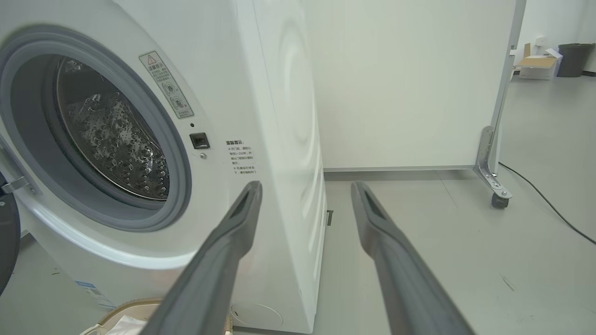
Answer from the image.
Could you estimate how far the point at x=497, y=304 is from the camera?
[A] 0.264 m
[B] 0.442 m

[B] 0.442 m

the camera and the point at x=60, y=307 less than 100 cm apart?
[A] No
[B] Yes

[B] Yes

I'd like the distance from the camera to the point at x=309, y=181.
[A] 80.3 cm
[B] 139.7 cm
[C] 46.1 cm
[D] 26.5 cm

[C] 46.1 cm

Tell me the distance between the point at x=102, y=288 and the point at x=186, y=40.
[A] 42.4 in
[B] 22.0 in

[B] 22.0 in

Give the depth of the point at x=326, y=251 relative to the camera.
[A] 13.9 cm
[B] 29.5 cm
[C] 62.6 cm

[C] 62.6 cm

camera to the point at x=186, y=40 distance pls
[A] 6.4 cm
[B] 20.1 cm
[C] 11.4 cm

[B] 20.1 cm

